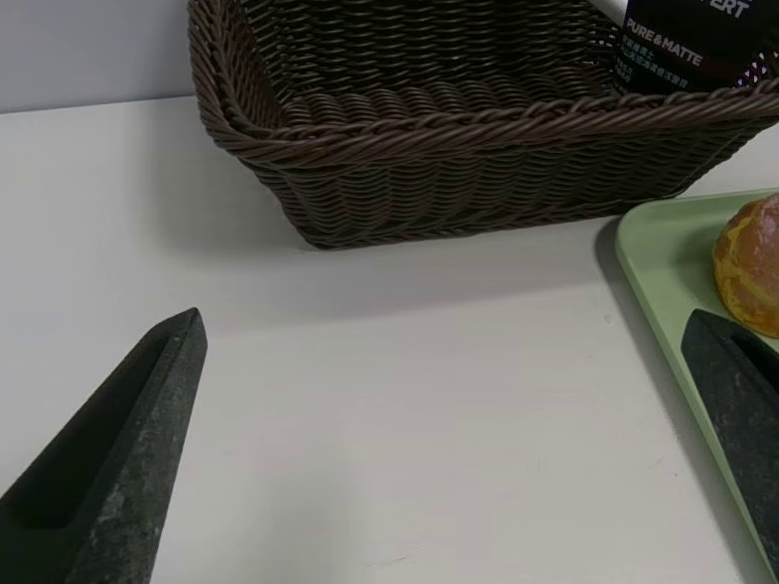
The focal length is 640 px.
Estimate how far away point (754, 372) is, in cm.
9.7
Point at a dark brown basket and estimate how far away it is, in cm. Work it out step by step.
Pixel: (425, 120)
Edges: (203, 120), (778, 120)
Size in the image = 778 - 203 = 575 px
Physical size ~ 25.8 cm
Depth = focal length * physical size / size in the image = 640 * 25.8 / 575 = 28.7 cm
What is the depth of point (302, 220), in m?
0.335
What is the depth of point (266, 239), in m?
0.362
